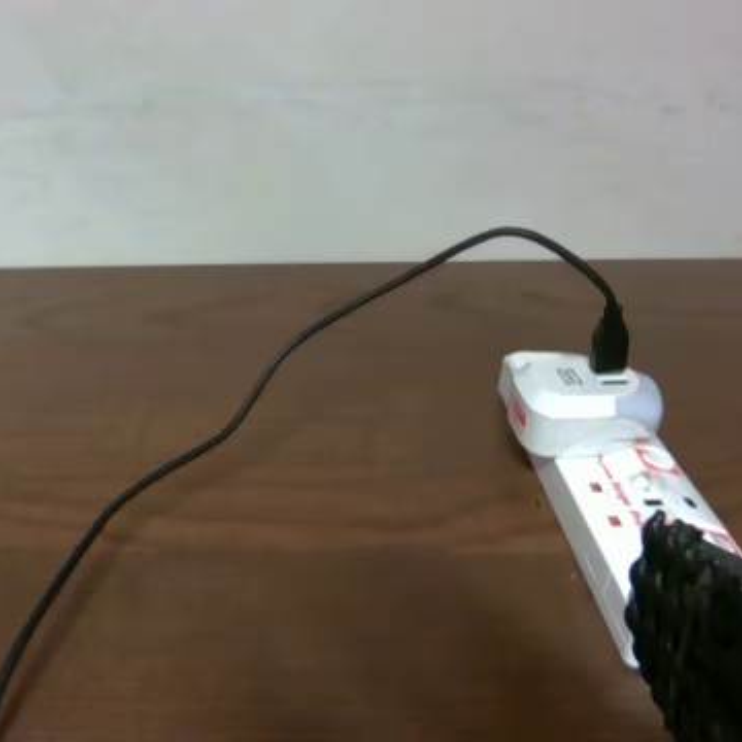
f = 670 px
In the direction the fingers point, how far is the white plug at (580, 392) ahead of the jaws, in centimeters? 22.1 centimeters from the fingertips.
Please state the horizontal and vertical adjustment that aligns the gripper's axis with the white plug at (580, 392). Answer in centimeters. Move the gripper 14.3 centimeters to the right and 7.5 centimeters down.
